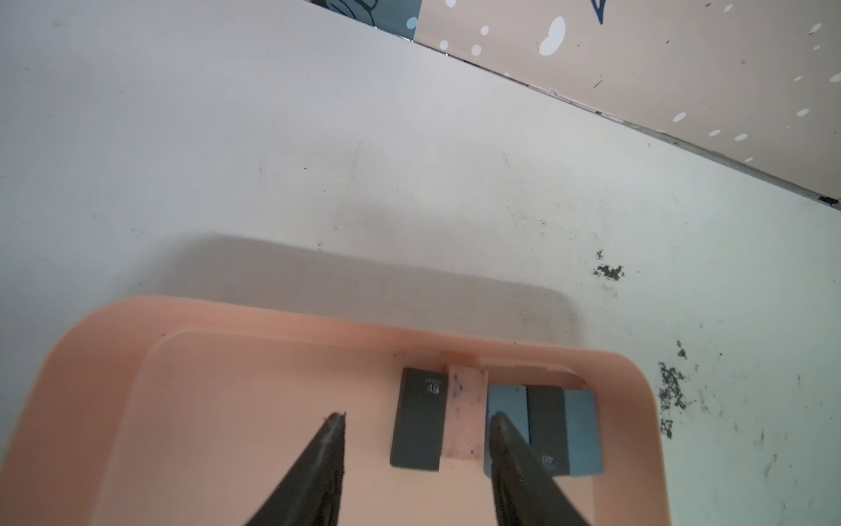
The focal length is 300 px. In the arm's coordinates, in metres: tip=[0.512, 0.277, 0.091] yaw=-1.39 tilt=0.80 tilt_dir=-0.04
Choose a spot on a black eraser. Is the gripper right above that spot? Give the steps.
Black eraser: at (417, 419)
Going straight down, the gripper lands at: (390, 401)
Gap right in the picture ≈ 0.014 m
Gap up in the picture ≈ -0.007 m
Picture right, in the arm's axes = (cos(yaw), sin(yaw)) = (cos(-1.39), sin(-1.39)) = (0.180, -0.984)
Picture up, in the arm's axes = (-sin(yaw), cos(yaw)) = (0.984, 0.180)
Move = gap right × picture right + gap up × picture up = 0.014 × (0.180, -0.984) + (-0.007) × (0.984, 0.180) = (-0.004, -0.015) m
Target = tip + move = (0.512, 0.277) + (-0.004, -0.015) = (0.508, 0.262) m
Distance to move = √((-0.004)² + (-0.015)²) = 0.016 m
Lined up (within 0.02 m)? 0.016 < 0.02, so yes
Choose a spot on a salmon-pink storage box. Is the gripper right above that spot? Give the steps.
Salmon-pink storage box: at (91, 346)
Going straight down, the gripper lands at: (390, 401)
Gap right in the picture ≈ -0.121 m
Gap up in the picture ≈ 0.023 m
Picture right, in the arm's axes = (cos(yaw), sin(yaw)) = (cos(-1.39), sin(-1.39)) = (0.180, -0.984)
Picture up, in the arm's axes = (-sin(yaw), cos(yaw)) = (0.984, 0.180)
Move = gap right × picture right + gap up × picture up = -0.121 × (0.180, -0.984) + 0.023 × (0.984, 0.180) = (0.001, 0.123) m
Target = tip + move = (0.512, 0.277) + (0.001, 0.123) = (0.513, 0.400) m
Distance to move = √(0.001² + 0.123²) = 0.123 m
Lined up (within 0.02 m)? 0.123 ≥ 0.02, so no
